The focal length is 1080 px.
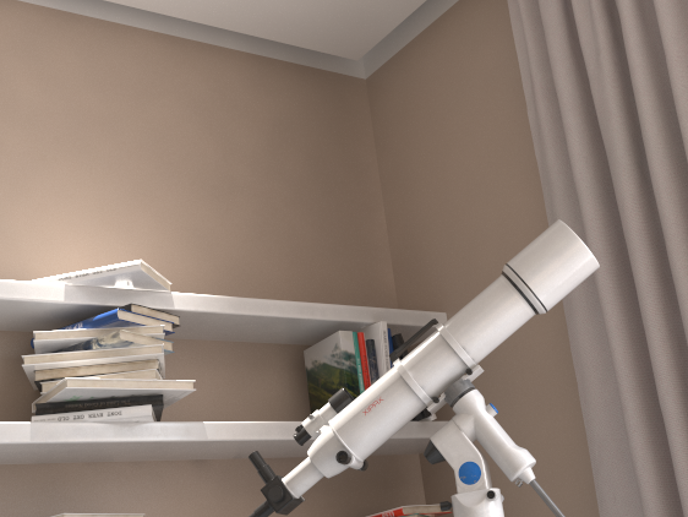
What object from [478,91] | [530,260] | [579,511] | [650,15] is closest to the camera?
[530,260]

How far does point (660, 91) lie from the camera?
2.42m

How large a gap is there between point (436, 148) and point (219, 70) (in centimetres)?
71

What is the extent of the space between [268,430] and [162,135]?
3.12 ft

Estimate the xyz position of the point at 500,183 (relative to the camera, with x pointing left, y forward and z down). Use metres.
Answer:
(-0.44, 3.03, -0.21)

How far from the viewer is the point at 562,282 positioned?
1958 millimetres

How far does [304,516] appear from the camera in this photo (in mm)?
2959

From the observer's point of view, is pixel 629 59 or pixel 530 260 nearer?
pixel 530 260

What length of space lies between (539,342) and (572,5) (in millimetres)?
878

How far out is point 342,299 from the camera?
10.8 ft

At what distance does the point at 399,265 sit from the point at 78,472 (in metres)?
1.21

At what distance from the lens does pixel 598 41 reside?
257 cm

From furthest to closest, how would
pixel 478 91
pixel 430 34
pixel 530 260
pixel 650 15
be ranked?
pixel 430 34 → pixel 478 91 → pixel 650 15 → pixel 530 260

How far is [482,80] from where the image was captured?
10.3ft

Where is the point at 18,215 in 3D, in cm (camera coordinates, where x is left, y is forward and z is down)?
(83, 282, -11)

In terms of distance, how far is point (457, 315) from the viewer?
200cm

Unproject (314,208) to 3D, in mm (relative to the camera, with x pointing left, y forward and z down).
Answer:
(90, 3352, -154)

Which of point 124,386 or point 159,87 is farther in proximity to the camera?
point 159,87

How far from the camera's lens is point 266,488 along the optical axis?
2.02 m

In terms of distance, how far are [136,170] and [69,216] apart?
0.83ft

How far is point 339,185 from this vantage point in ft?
11.3

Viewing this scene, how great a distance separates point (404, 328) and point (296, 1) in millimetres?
1013

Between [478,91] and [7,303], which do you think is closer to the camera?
[7,303]
